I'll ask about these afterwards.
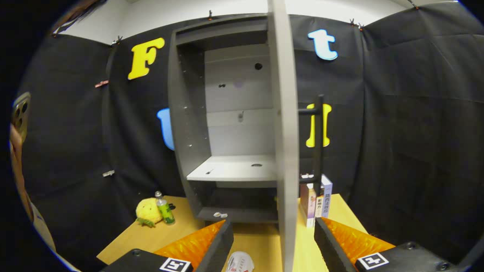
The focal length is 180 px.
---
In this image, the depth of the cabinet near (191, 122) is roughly 71 centimeters.
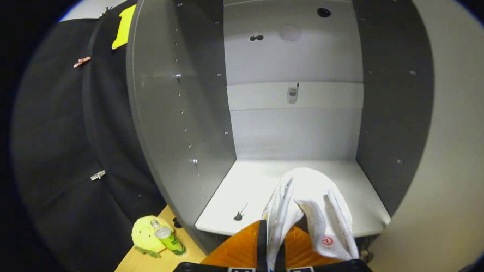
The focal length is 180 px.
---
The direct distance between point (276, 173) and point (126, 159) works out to 66 centimeters.
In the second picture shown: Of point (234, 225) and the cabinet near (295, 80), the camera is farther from the cabinet near (295, 80).
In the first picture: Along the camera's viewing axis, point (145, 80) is 90 centimeters out.
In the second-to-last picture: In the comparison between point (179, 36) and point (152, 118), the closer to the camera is point (179, 36).
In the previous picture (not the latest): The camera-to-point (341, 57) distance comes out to 90 centimeters.
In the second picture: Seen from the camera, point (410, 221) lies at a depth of 13 centimeters.
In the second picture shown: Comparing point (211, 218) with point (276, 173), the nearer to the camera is point (211, 218).
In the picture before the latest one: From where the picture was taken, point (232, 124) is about 85 centimeters away.
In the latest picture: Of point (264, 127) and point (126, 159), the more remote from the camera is point (126, 159).
